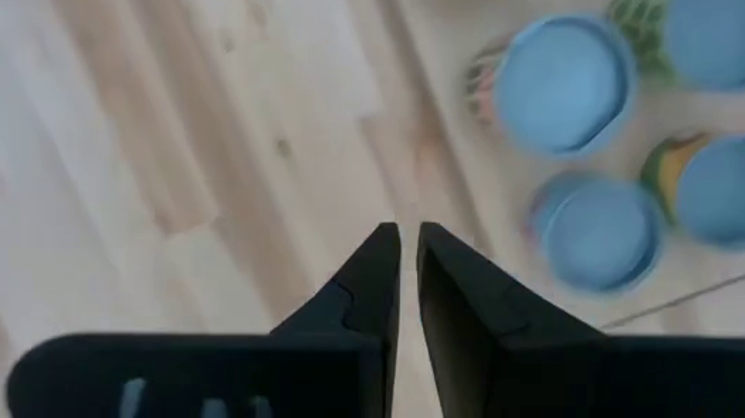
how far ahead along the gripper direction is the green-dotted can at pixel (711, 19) Approx. 12.2 cm
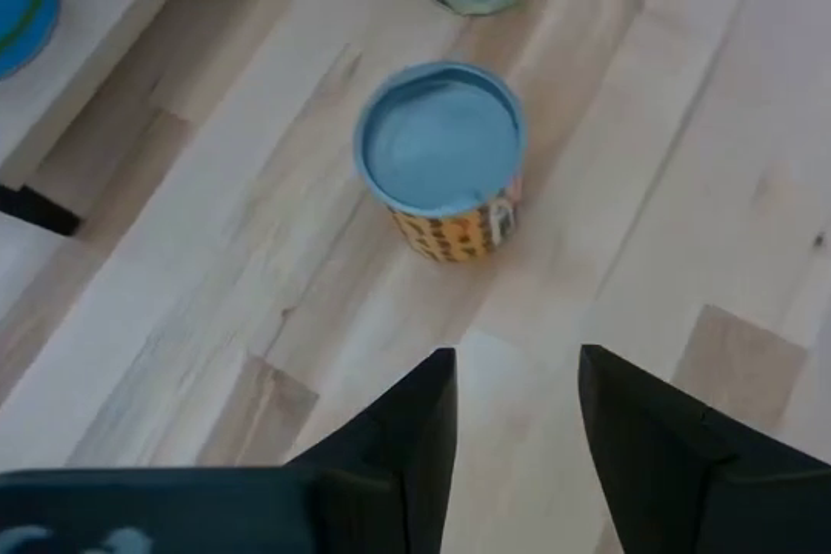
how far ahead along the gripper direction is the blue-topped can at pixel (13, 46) Approx. 13.9 cm
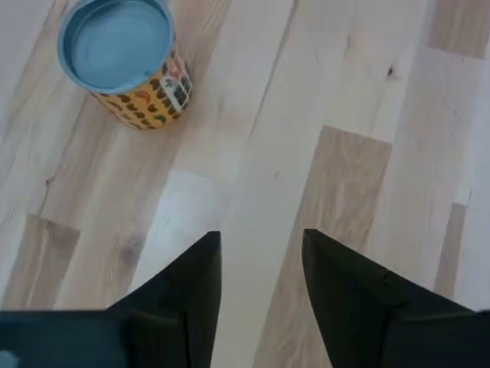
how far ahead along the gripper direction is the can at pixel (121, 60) Approx. 9.8 cm
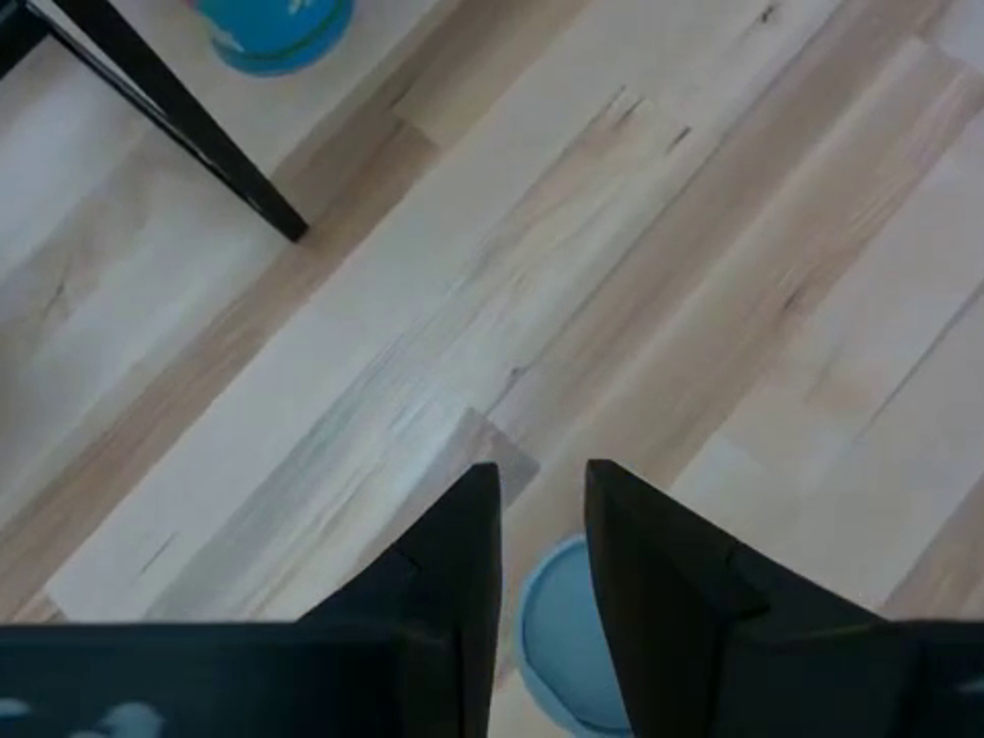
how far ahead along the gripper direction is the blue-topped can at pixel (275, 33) Approx. 19.8 cm
